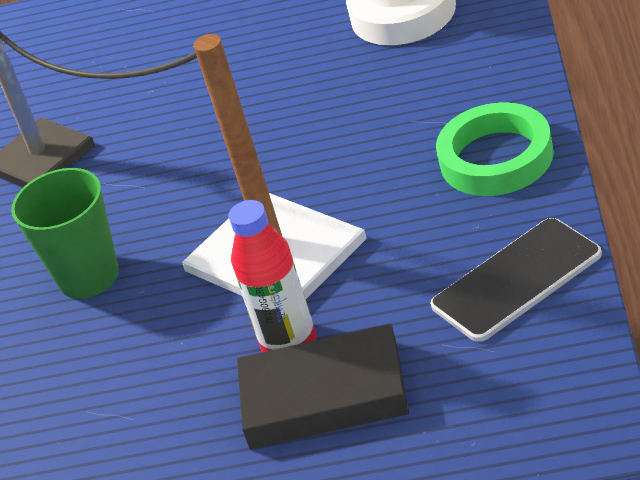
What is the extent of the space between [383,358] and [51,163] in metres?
0.487

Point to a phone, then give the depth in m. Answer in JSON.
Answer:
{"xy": [515, 279], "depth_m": 1.528}

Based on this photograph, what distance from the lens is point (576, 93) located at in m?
2.742

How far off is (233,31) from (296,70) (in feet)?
0.382

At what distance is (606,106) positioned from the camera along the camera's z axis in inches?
106.41

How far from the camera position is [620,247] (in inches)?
97.15

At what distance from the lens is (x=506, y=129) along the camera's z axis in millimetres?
1689

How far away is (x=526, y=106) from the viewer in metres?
1.675

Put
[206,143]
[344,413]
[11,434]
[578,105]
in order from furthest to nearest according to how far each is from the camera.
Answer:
[578,105] > [206,143] > [11,434] > [344,413]

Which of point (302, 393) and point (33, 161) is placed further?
point (33, 161)

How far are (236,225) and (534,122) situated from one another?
1.166ft

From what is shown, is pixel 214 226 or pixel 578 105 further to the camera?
pixel 578 105

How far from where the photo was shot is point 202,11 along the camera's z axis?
1964mm

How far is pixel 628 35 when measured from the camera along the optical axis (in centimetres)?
282.2

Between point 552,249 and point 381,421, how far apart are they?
22.6 centimetres

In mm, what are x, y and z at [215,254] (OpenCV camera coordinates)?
(-95, 13, 1629)

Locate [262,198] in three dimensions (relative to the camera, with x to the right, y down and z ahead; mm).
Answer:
(-51, -37, 1573)

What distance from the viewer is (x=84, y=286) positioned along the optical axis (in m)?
1.635
